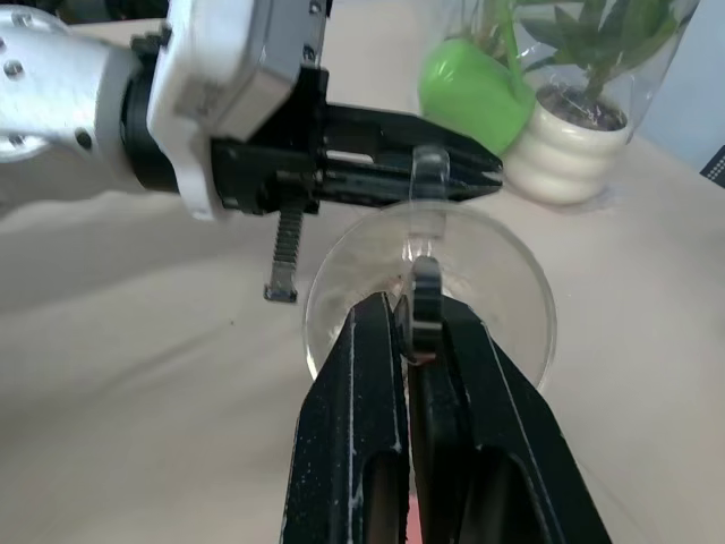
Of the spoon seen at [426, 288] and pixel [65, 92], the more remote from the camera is pixel [65, 92].
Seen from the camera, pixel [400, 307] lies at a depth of 7.9 centimeters.
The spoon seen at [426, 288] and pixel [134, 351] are 24.4 centimeters apart.
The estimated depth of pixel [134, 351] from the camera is 26.2 centimeters.
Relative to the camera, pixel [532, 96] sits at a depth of 35.0 centimeters.
